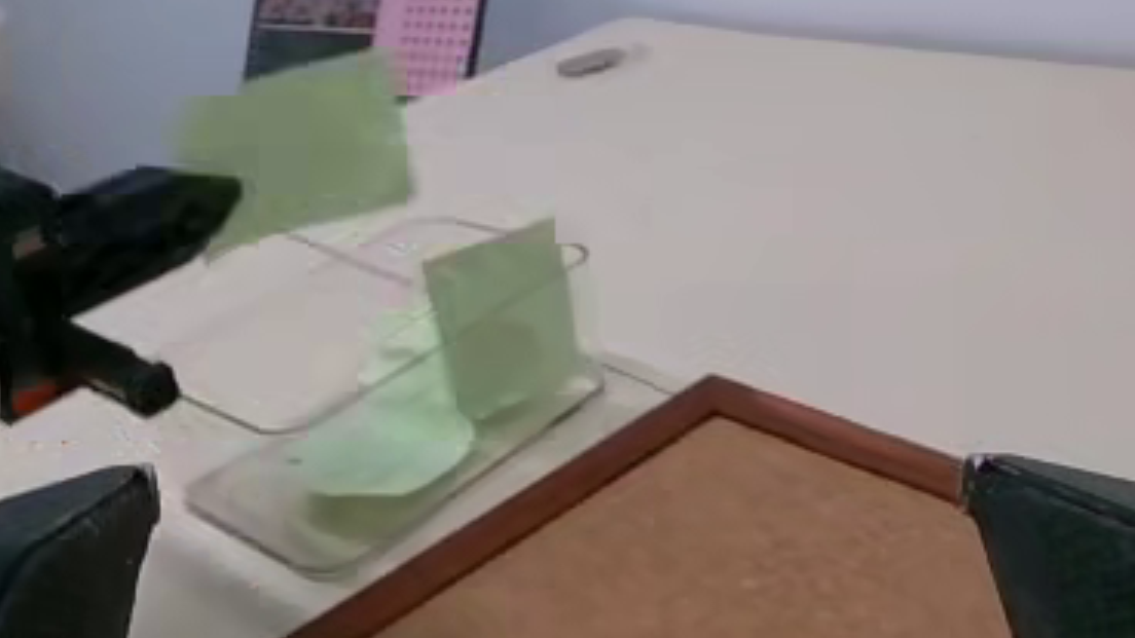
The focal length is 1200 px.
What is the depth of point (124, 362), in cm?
31.9
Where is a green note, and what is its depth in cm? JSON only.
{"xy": [316, 146], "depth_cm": 35.5}
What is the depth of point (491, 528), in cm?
36.1
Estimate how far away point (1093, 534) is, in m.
0.08
